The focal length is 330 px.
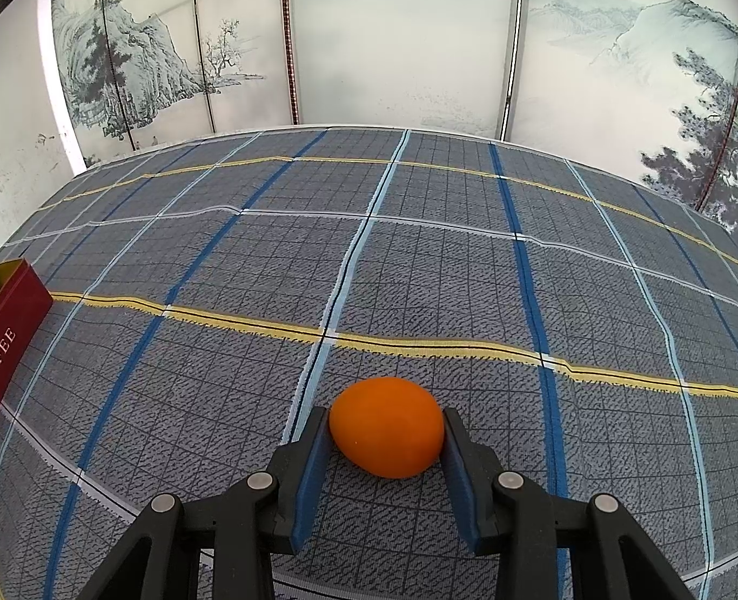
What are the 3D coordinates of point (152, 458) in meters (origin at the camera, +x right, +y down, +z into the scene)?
(-0.095, 0.066, 0.109)

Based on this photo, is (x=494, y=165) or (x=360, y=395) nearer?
(x=360, y=395)

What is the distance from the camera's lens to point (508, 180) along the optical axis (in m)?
0.281

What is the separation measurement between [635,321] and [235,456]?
0.746ft

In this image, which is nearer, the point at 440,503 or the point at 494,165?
the point at 440,503

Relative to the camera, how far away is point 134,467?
105 mm

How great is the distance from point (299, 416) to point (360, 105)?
74.2 cm

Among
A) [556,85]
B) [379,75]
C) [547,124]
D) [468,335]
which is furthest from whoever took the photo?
[379,75]

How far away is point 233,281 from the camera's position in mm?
186

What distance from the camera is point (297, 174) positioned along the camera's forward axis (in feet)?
0.956

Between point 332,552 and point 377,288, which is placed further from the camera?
point 377,288

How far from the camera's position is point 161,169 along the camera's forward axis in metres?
0.367

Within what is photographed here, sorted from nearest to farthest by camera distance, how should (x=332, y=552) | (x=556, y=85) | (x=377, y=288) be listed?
(x=332, y=552), (x=377, y=288), (x=556, y=85)

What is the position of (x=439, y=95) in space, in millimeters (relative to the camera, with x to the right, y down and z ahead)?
(147, -452, 616)

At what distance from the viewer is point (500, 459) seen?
0.108m

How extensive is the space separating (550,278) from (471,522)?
16.3cm

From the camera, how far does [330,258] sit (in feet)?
0.646

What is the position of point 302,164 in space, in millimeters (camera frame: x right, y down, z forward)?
(-66, -136, 309)

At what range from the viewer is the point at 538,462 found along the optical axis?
0.345ft

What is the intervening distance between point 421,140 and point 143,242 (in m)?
0.310

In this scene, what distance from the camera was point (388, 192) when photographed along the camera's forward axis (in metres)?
0.257

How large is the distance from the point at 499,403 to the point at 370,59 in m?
0.740

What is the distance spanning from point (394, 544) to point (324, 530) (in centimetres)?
2.5
